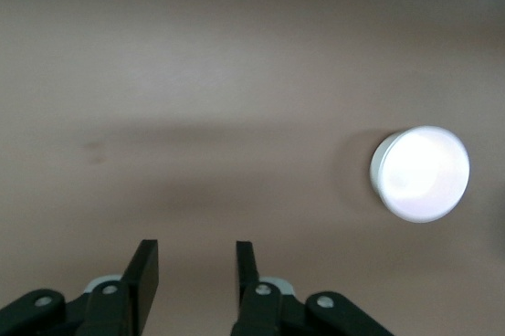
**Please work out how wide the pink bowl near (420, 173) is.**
approximately 5.3 inches

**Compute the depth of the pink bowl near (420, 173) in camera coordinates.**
approximately 19.5 inches

